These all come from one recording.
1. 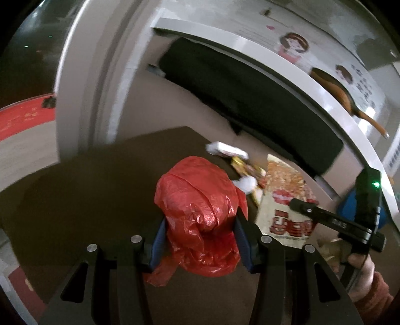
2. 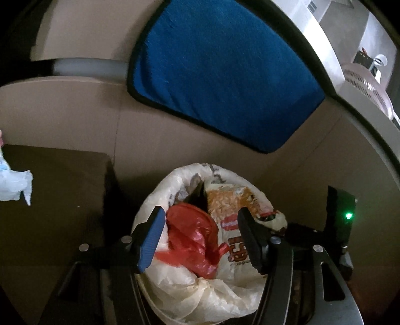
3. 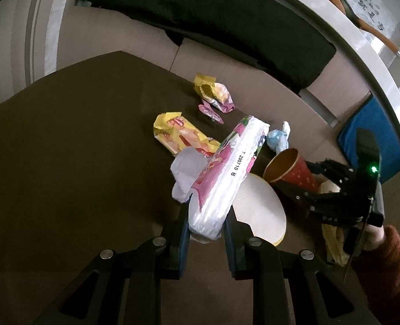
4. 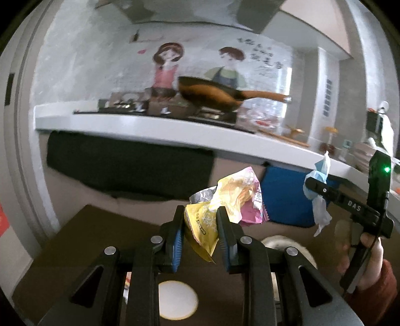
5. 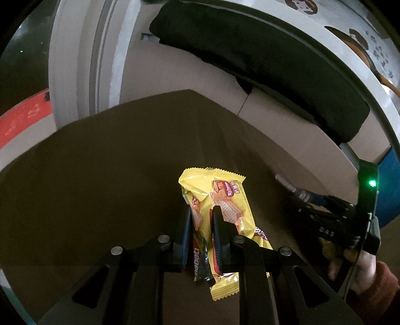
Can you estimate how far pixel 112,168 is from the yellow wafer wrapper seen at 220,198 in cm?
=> About 11.5 centimetres
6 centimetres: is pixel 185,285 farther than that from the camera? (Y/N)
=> Y
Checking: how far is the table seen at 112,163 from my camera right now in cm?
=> About 14.9 centimetres
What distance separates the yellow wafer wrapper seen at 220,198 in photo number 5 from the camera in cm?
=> About 13.1 centimetres
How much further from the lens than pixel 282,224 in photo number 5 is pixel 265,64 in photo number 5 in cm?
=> About 8.1 centimetres
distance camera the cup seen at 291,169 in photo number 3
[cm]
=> About 22.2 centimetres
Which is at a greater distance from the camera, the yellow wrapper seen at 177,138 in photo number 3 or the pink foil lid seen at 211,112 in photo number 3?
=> The pink foil lid
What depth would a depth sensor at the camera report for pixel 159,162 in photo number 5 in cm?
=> About 17.7 centimetres
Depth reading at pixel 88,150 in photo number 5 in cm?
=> About 14.4 centimetres
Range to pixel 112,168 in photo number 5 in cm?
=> About 14.5 centimetres
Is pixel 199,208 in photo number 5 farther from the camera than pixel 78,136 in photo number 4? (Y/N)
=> N
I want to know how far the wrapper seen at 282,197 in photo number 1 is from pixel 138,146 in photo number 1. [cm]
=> About 25.3 centimetres
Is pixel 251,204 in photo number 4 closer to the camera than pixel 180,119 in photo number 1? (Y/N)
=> Y
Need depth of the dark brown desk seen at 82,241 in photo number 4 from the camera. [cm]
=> About 31.8 centimetres
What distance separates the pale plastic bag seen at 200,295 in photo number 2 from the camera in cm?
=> About 11.0 centimetres
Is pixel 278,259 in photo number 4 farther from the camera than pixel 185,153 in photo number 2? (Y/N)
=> N
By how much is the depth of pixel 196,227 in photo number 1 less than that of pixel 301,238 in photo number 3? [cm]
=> 12.7 centimetres
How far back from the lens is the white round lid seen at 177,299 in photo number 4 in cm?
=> About 23.8 centimetres
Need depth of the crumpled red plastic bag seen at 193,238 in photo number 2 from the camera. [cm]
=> About 15.0 centimetres
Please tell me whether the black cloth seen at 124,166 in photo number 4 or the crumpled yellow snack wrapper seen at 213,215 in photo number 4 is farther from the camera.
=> The black cloth
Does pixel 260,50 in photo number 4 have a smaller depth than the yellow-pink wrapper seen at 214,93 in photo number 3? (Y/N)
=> N
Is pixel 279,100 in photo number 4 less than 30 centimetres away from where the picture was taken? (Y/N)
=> N
